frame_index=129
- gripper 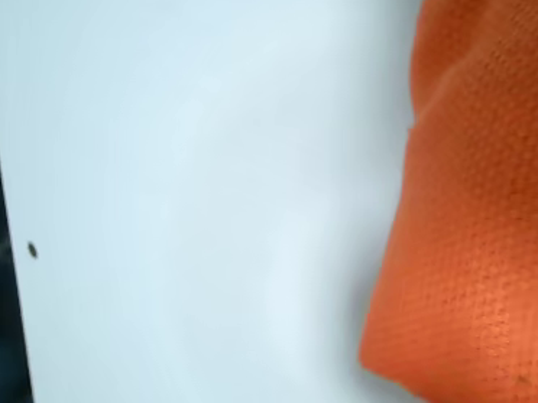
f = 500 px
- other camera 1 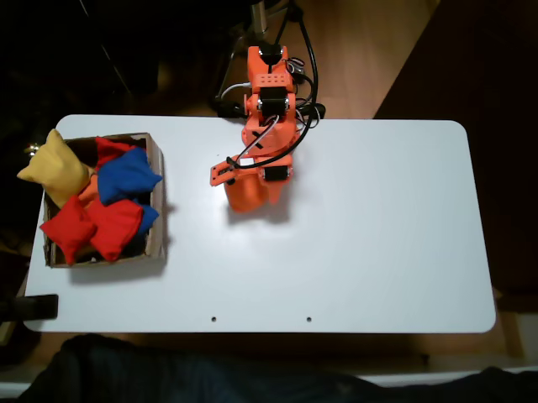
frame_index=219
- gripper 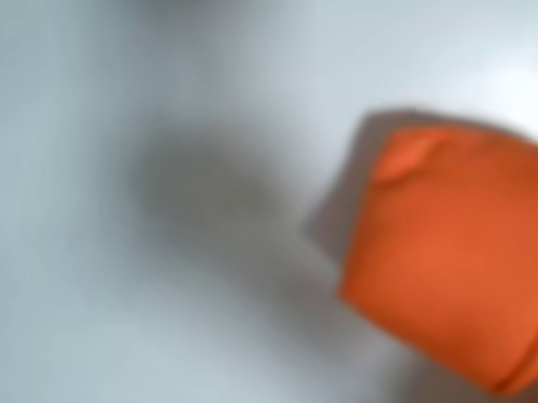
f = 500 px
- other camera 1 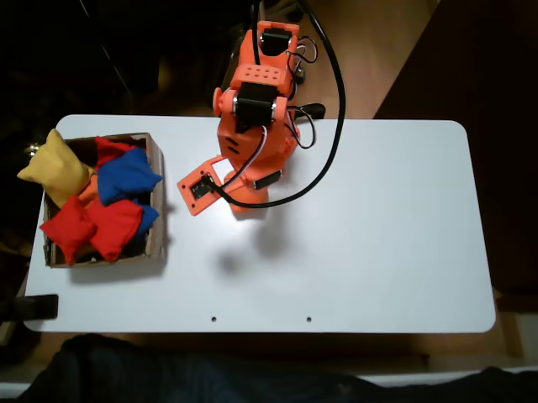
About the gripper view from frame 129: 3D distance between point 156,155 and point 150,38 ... 1.3 in
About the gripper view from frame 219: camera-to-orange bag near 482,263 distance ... 5.0 in
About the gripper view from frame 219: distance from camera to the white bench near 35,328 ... 9.4 in
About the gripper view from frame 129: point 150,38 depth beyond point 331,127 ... 0.9 in
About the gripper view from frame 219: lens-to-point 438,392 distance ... 8.4 in
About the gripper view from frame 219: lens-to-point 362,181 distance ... 7.3 in
